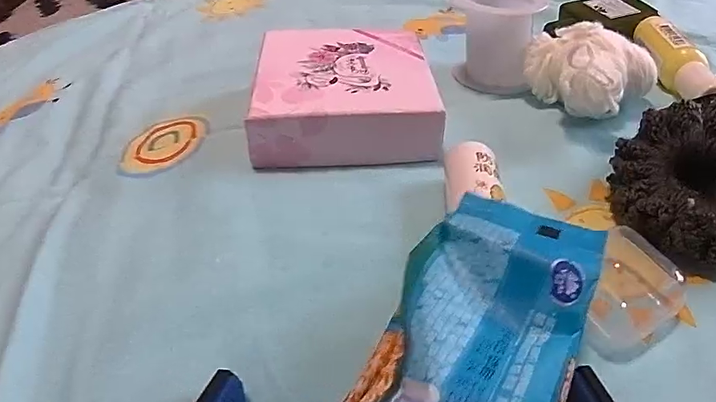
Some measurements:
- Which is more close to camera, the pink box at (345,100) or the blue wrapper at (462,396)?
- the blue wrapper
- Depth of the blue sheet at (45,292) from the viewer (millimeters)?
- ~139 mm
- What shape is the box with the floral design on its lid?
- It is a shallow, square-looking box with straight edges.
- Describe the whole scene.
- Several small items lie on a light blue cloth printed with cartoon patterns. A shiny packet is in front at the gripper, with a decorated box behind it. Toward the right are a pale plastic container, a bundle of white yarn, bottles, a clear plastic piece and a dark fluffy ring.
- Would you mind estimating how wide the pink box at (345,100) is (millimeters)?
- ~73 mm
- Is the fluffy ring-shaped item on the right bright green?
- No, it's dark brown or black.
